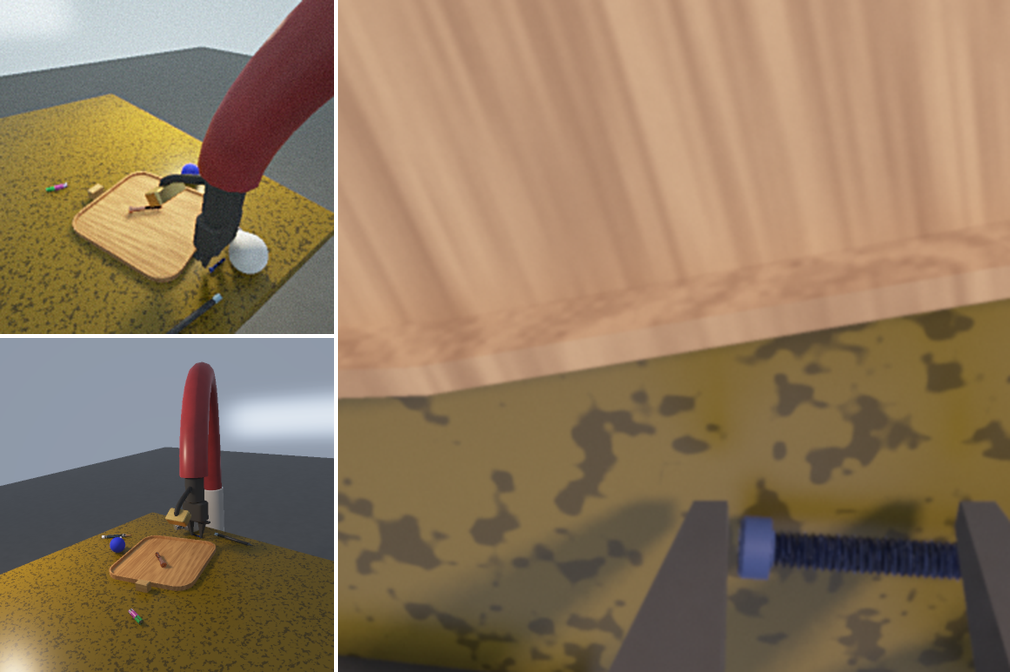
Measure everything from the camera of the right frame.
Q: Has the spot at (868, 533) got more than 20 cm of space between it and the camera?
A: no
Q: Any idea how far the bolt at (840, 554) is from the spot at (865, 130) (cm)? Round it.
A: 6
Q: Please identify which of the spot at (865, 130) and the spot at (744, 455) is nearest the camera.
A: spot at (865, 130)
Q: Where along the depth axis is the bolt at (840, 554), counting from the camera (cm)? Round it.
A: 12
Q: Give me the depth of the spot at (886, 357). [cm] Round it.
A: 11
